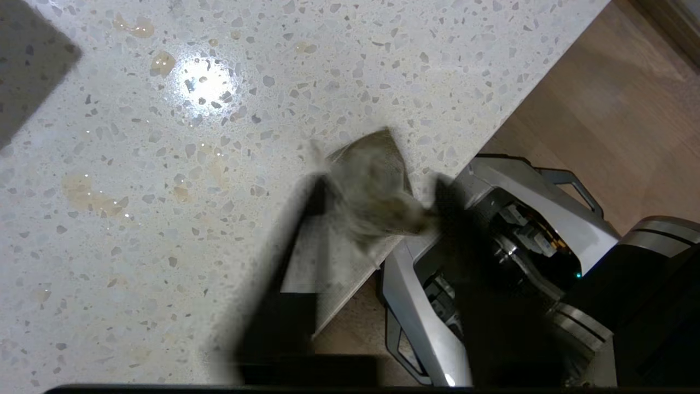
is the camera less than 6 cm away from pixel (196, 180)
No.
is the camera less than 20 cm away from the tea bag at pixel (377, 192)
Yes.
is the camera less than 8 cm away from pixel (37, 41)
No.
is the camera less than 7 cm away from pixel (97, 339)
No.
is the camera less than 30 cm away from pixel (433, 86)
Yes.
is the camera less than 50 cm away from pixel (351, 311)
No.
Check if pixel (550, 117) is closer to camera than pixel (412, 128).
No.
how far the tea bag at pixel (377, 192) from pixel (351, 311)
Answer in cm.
97.0 cm.
